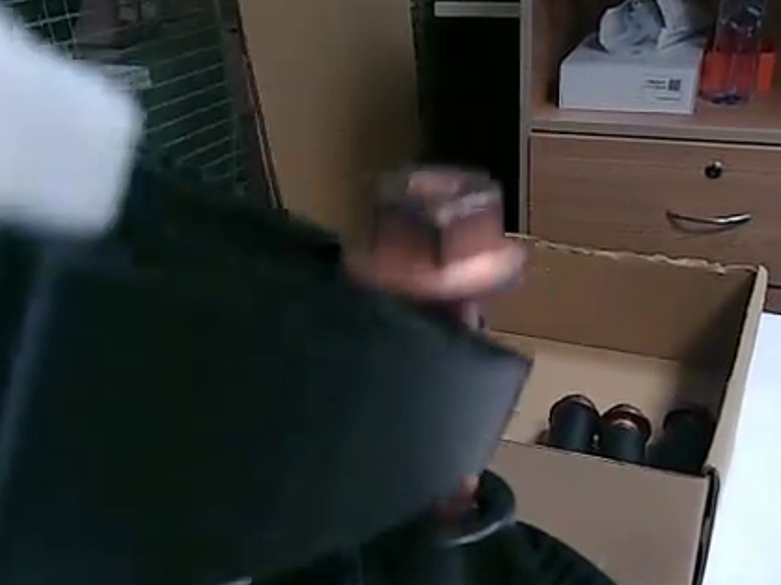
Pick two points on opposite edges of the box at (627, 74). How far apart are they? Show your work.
Physical size ~ 18.9 cm
Opposite edges: (560, 74), (697, 76)
Apparent size = sqrt((697 - 560)**2 + (76 - 74)**2) = 137 px
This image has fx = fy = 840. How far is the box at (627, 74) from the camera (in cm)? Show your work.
Depth = focal length * physical size / apparent size = 840 * 18.9 / 137 = 115.9 cm
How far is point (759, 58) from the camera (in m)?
1.163
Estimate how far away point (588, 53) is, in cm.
120.2
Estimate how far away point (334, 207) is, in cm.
134.5
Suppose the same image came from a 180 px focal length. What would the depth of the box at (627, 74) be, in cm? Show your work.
Depth = focal length * physical size / apparent size = 180 * 18.9 / 137 = 24.8 cm
